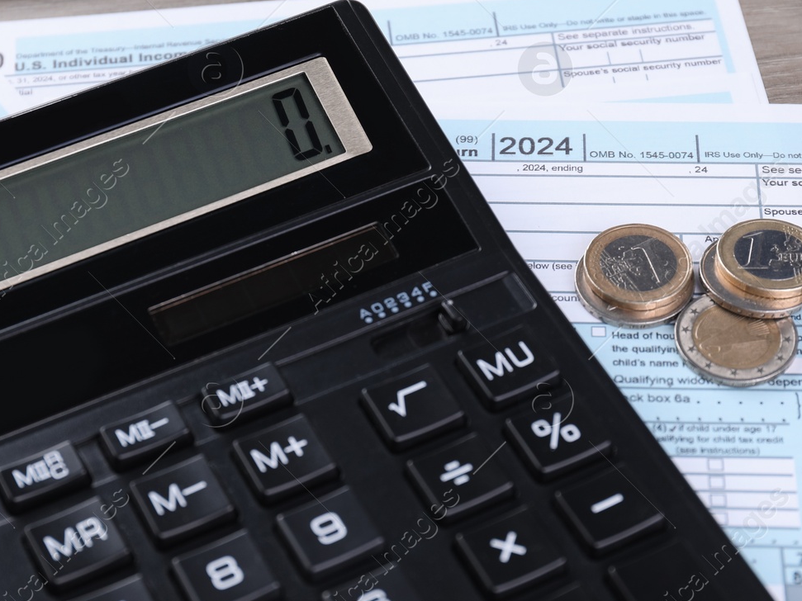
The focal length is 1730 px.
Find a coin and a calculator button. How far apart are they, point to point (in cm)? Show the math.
Coin: pixel (734, 344), depth ≈ 34.7 cm
Calculator button: pixel (558, 437), depth ≈ 30.9 cm
Gap in the image plane ≈ 4.2 cm
Depth gap = 34.7 - 30.9 = 3.8 cm
Straight-line distance = sqrt(gap in the image plane^2 + depth gap^2) = sqrt(4.2^2 + 3.8^2) = 5.7 cm
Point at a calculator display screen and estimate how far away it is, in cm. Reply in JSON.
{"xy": [67, 206], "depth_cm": 33.3}
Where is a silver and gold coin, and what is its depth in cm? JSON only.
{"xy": [635, 276], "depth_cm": 35.4}
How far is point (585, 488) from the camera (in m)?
0.30
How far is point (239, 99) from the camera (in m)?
0.34
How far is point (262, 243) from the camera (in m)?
0.33
